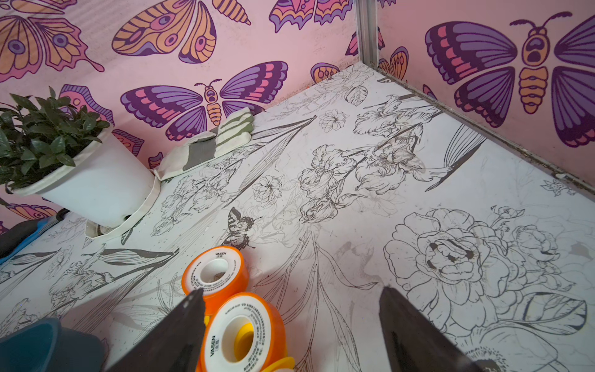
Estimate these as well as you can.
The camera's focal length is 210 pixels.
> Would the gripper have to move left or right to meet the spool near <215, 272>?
Left.
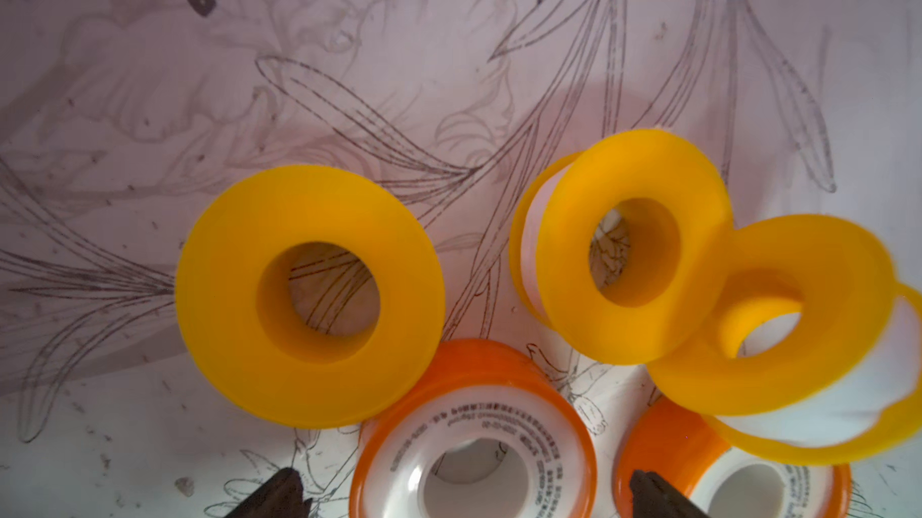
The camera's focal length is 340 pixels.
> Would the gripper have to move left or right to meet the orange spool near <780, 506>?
Right.
